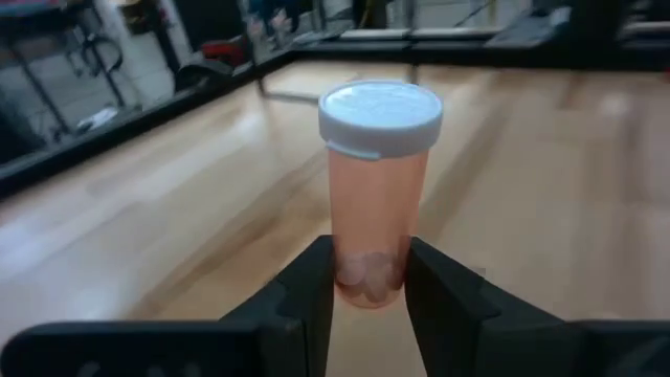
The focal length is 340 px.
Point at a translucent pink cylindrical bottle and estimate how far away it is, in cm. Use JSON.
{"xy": [380, 115], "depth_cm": 6.8}
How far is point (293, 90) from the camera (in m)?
0.406
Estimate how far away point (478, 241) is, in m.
0.167
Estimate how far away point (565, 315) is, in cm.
12.9
